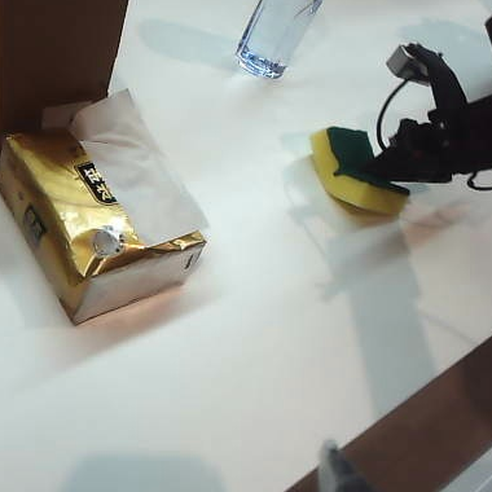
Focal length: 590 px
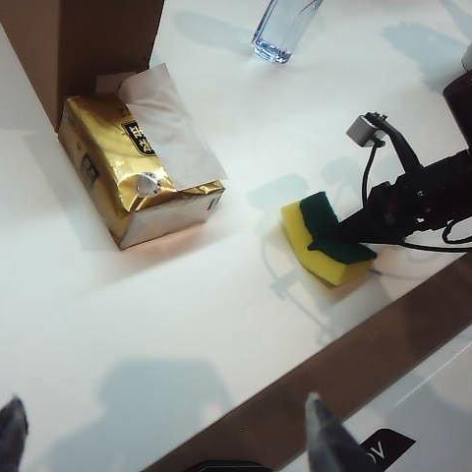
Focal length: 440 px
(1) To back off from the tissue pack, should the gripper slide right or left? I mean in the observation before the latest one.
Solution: right
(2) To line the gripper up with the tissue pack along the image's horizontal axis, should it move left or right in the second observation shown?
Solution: left
